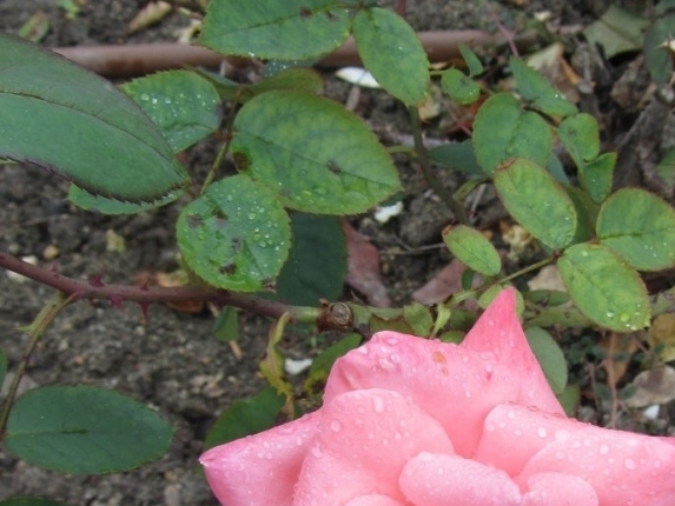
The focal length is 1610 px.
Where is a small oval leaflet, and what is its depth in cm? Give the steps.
Pixel: (235, 234)
Opposite edges: (251, 290), (258, 101)
Size in pixels = √((258 − 251)² + (290 − 101)²) = 189 px
Physical size ≈ 4.3 cm
Depth = focal length × physical size ÷ size in pixels = 1610 × 4.3 ÷ 189 = 36.6 cm
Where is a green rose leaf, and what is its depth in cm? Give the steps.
Pixel: (312, 153)
Opposite edges: (237, 115), (396, 191)
Size in pixels = √((396 − 237)² + (191 − 115)²) = 176 px
Physical size ≈ 4.2 cm
Depth = focal length × physical size ÷ size in pixels = 1610 × 4.2 ÷ 176 = 38.4 cm
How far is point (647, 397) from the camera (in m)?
0.55
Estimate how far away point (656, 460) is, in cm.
32.2
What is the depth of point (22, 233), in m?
0.59
